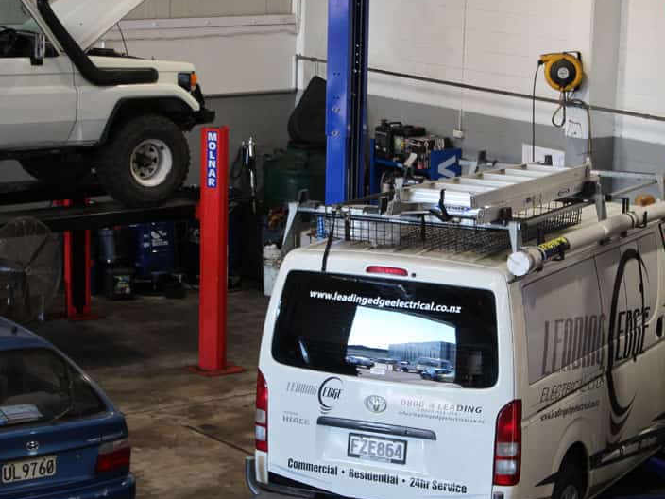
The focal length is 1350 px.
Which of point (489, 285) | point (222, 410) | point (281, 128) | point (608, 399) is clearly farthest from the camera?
point (281, 128)

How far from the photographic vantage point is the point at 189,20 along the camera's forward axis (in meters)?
17.8

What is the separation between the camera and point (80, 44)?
39.0 feet

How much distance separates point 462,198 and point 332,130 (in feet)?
14.5

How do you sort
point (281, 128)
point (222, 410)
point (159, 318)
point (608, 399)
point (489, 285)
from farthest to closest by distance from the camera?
point (281, 128)
point (159, 318)
point (222, 410)
point (608, 399)
point (489, 285)

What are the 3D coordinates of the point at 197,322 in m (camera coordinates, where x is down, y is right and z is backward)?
(0.83, -1.53, -15.33)

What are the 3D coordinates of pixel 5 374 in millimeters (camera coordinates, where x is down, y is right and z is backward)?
(722, -1887, -7795)

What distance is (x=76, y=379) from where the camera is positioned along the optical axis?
7999 millimetres

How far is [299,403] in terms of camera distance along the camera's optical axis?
24.7 feet

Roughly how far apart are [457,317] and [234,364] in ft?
21.5

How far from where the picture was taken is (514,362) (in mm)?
6995

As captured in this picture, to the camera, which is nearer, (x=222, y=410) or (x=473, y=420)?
(x=473, y=420)

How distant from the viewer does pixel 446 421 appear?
7145 millimetres

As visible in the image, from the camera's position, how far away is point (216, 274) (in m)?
12.9

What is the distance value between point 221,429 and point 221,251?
2166 millimetres

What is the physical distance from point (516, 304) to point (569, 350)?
78 cm

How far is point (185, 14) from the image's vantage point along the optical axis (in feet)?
58.4

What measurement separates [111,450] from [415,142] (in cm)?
939

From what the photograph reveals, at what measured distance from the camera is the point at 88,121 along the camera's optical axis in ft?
38.7

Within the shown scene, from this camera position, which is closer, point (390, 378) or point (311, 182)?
point (390, 378)

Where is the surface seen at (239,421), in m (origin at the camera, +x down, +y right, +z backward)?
(1.45, -0.78, -11.41)

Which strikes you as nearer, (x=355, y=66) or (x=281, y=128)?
(x=355, y=66)

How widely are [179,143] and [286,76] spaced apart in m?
6.69
